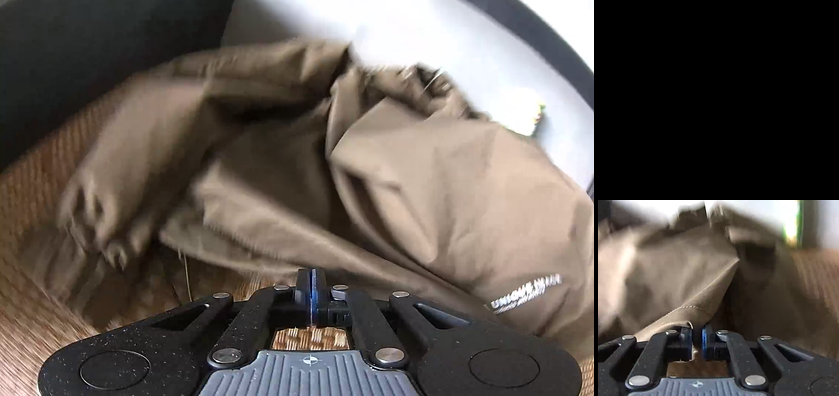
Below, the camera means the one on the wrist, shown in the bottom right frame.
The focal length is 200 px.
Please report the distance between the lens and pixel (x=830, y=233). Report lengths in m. 0.514 m
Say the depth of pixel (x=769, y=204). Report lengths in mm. 548 mm
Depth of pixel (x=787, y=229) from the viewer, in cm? 53.6 cm
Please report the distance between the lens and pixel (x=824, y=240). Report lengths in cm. 53.3 cm
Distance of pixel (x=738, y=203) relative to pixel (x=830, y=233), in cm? 30.6 cm
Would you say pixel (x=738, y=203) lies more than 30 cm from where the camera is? yep
